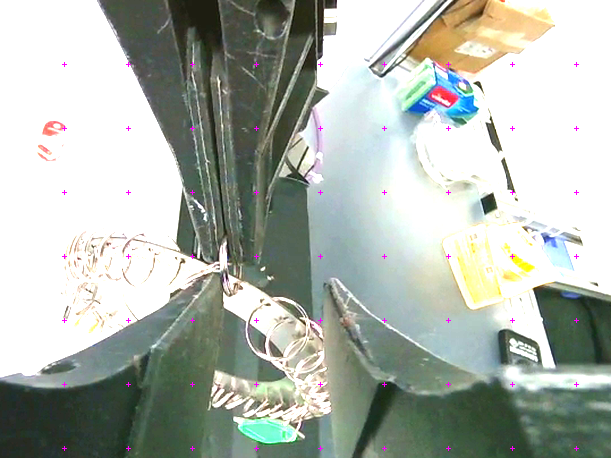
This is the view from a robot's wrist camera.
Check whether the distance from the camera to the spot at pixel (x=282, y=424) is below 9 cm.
No

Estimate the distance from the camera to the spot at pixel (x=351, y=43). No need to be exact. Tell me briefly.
I'd estimate 42 cm.

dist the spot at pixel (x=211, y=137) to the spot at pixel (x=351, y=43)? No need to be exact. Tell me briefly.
Roughly 34 cm in a straight line.

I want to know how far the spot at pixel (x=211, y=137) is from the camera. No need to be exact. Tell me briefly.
The camera is 13 cm from the spot at pixel (x=211, y=137).

